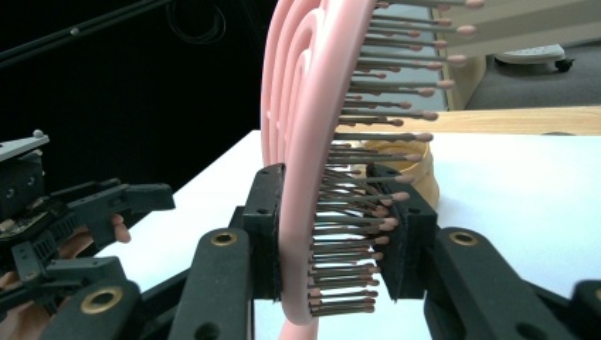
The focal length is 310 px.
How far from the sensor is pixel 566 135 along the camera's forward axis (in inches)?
14.09

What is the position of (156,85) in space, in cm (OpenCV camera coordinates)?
(-60.5, -35.5, 129.7)

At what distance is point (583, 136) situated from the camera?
12.72 inches

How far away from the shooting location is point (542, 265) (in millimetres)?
234

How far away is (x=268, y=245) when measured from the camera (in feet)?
0.25

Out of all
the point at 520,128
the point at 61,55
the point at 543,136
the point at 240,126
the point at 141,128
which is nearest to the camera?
the point at 543,136

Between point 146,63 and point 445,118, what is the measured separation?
1214mm

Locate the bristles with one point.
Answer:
[355,234]

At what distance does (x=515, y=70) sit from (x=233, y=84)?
1.57m

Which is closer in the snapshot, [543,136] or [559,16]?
[543,136]

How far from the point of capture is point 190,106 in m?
1.43

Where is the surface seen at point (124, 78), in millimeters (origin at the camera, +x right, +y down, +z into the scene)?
(-684, -354, 1191)

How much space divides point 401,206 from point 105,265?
0.592 ft

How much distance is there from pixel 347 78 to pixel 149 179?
1411 millimetres

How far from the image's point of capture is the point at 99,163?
1149mm

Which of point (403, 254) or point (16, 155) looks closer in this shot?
point (403, 254)

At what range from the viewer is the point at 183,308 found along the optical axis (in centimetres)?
5.1

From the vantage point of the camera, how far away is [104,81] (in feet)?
3.73
